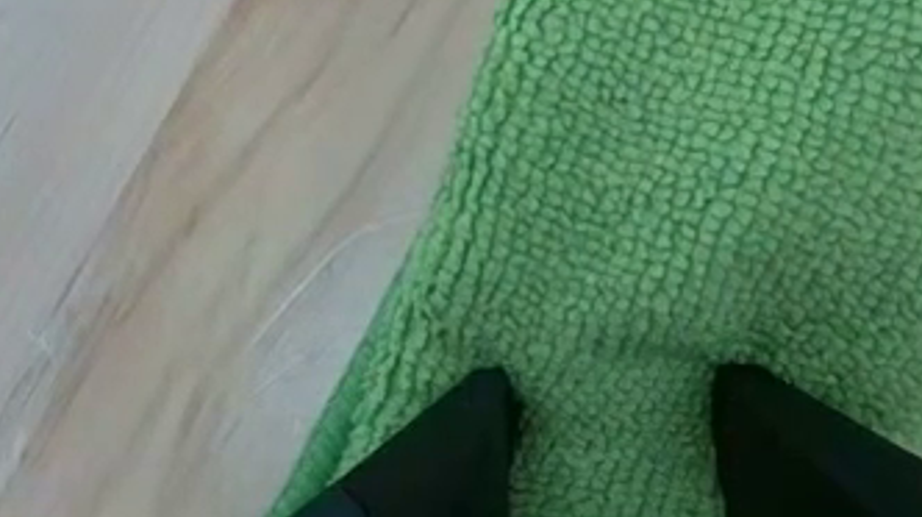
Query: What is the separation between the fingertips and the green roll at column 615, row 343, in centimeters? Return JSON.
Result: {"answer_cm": 1.5}
